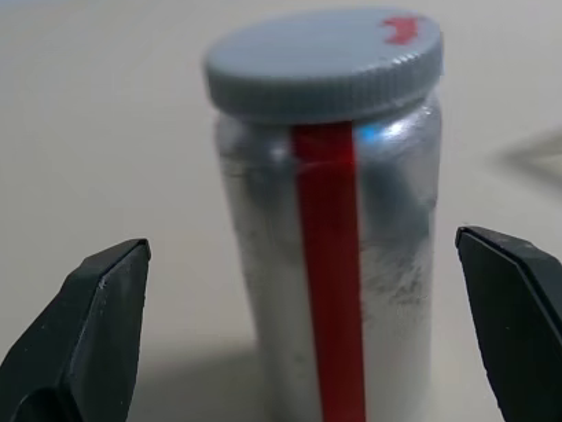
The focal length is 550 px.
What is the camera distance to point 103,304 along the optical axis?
0.095 metres

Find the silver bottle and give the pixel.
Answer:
[333, 245]

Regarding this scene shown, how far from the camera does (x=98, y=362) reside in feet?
0.290

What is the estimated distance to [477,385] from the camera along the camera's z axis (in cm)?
17.4

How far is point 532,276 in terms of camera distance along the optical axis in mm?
95

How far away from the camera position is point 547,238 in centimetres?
22.6

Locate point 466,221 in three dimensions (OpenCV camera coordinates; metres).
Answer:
(0.083, 0.005, 0.241)

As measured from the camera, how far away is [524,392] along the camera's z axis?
92 millimetres

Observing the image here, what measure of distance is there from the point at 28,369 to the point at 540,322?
81mm

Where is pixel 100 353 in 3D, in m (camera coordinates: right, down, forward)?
(-0.031, 0.024, 0.090)

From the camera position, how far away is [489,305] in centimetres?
10.8

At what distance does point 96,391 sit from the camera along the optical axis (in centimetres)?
8.6
